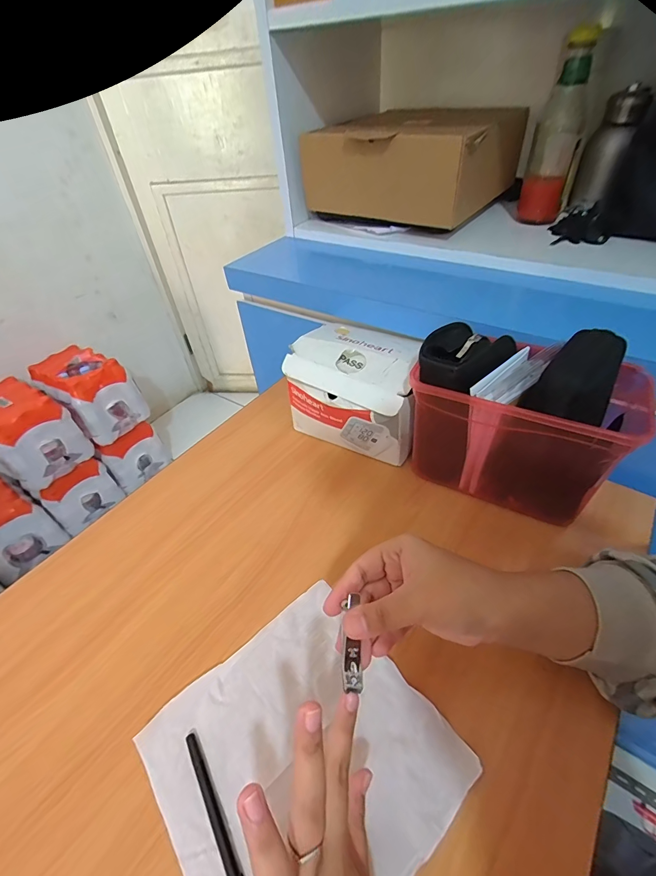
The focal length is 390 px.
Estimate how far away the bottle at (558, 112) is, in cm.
57.9
